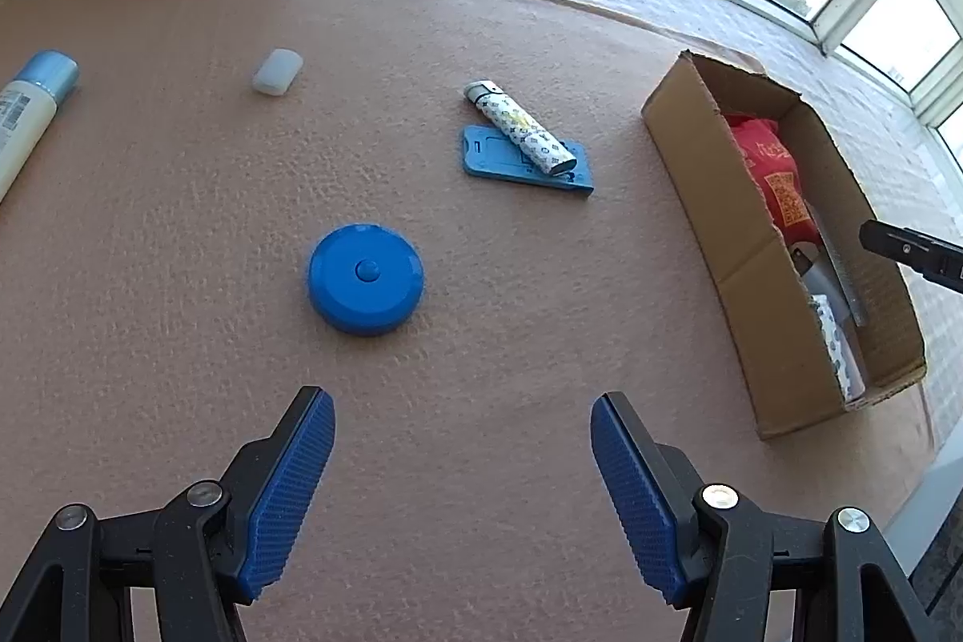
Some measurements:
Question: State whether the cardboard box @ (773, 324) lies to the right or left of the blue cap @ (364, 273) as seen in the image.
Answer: Right.

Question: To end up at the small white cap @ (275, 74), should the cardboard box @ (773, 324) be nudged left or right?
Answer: Left.

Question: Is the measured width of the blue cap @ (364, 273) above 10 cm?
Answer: No.

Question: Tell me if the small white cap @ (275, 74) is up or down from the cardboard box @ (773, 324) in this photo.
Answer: Up.

